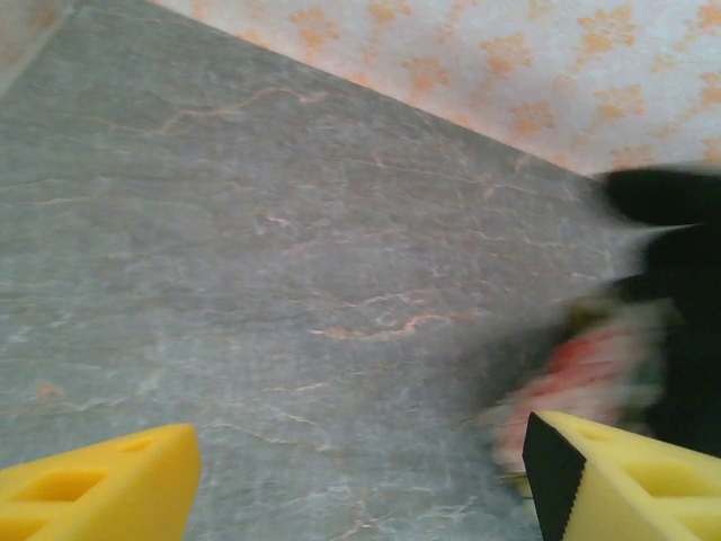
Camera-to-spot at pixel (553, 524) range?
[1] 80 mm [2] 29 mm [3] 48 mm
[1]
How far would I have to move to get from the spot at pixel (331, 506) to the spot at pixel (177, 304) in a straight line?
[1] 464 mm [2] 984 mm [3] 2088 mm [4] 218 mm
[4]
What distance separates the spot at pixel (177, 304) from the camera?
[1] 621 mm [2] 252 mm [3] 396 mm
[3]
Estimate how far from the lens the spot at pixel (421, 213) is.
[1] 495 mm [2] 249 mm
[1]
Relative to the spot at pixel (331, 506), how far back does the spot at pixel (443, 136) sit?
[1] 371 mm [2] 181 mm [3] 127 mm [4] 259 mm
[2]
